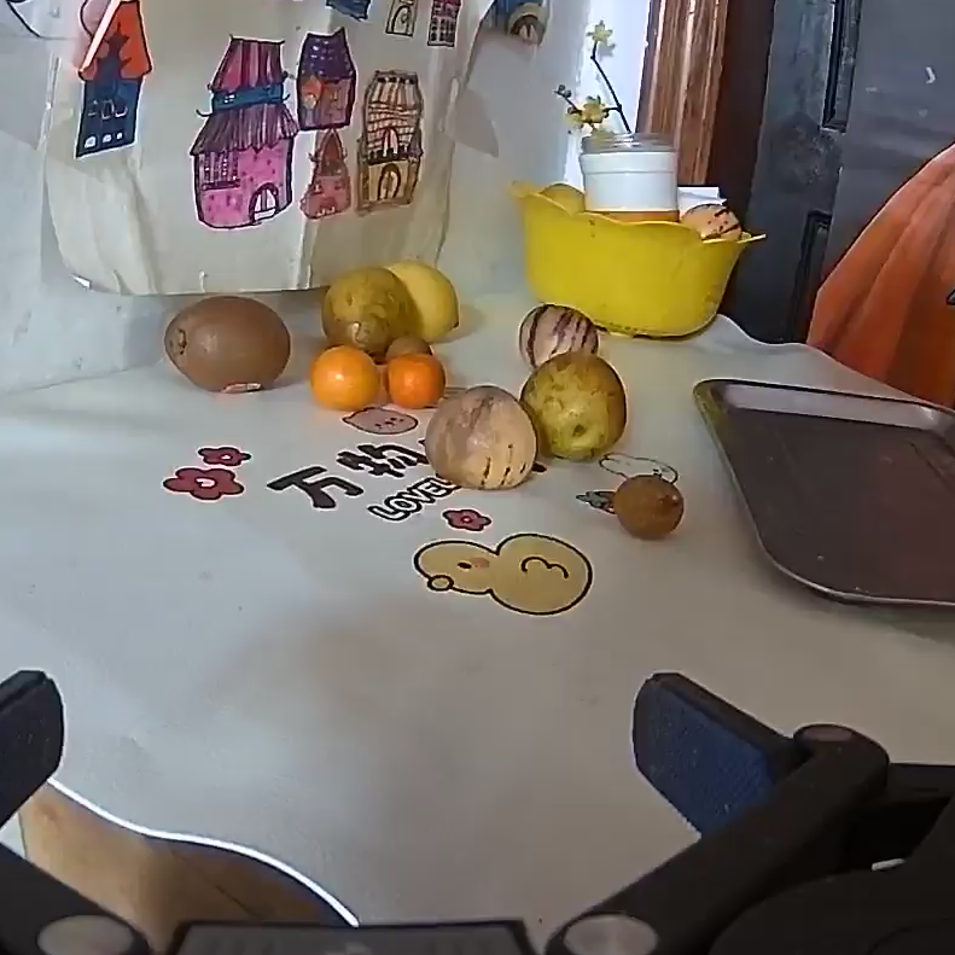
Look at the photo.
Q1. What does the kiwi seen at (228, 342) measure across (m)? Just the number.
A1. 0.065

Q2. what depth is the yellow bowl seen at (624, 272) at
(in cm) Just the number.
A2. 64.6

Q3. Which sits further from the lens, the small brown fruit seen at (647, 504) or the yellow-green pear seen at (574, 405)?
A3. yellow-green pear

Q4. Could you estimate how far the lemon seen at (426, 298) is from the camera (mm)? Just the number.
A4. 575

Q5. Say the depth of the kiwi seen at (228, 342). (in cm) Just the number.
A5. 43.8

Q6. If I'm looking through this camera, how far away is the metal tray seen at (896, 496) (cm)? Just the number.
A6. 42.2

